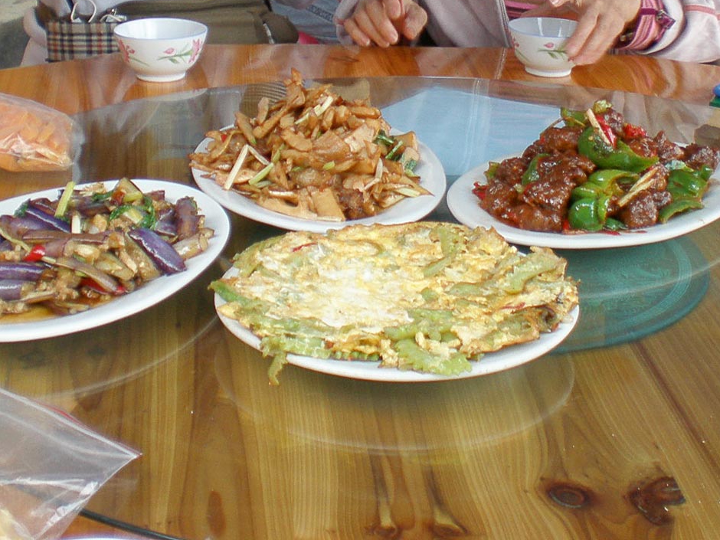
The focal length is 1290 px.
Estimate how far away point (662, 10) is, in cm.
148.1
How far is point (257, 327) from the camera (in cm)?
85.9
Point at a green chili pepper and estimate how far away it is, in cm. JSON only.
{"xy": [611, 153], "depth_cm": 108.8}
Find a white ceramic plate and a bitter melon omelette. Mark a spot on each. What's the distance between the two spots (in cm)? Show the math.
White ceramic plate: at (410, 375), depth ~ 82.1 cm
Bitter melon omelette: at (395, 294), depth ~ 90.0 cm
Offset across the image ~ 4.9 cm
Depth offset = 90.0 - 82.1 = 7.9 cm
Distance = sqrt(offset across the image**2 + depth offset**2) = sqrt(4.9**2 + 7.9**2) = 9.3 cm
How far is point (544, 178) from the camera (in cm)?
106.9
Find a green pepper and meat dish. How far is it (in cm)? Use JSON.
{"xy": [597, 177], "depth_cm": 107.2}
